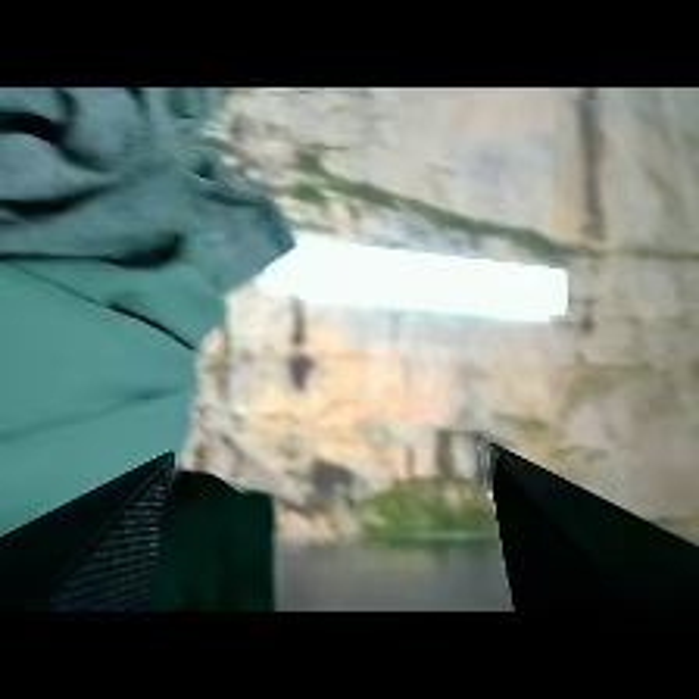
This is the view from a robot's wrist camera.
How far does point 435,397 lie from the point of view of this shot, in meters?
Approx. 0.43 meters.
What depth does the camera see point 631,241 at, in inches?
Approx. 18 inches.
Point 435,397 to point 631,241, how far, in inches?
Approx. 7 inches.
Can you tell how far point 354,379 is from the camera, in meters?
Approx. 0.42 meters.
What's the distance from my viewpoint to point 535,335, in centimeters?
Approx. 45 centimeters.
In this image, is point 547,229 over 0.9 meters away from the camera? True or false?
False.
